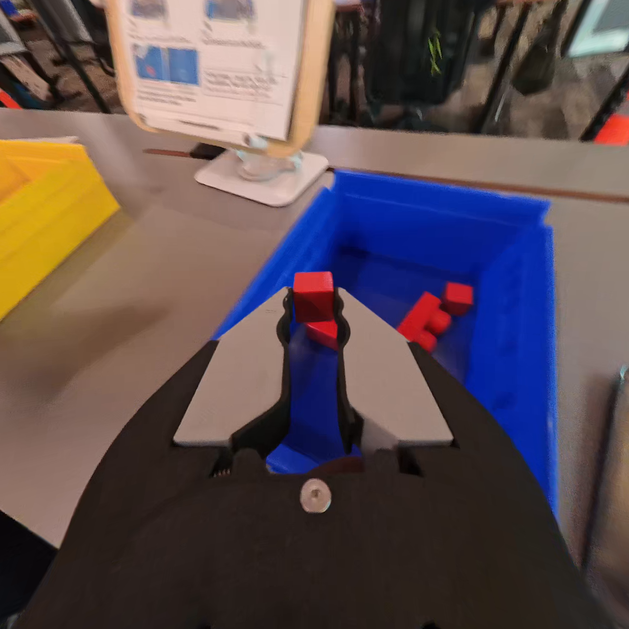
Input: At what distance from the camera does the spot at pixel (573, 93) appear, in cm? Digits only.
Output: 219.5
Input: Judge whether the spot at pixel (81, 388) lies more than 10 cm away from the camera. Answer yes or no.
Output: Yes
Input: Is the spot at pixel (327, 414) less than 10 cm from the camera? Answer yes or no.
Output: No
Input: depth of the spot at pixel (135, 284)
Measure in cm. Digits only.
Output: 37.5
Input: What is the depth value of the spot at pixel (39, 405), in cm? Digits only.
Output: 28.7
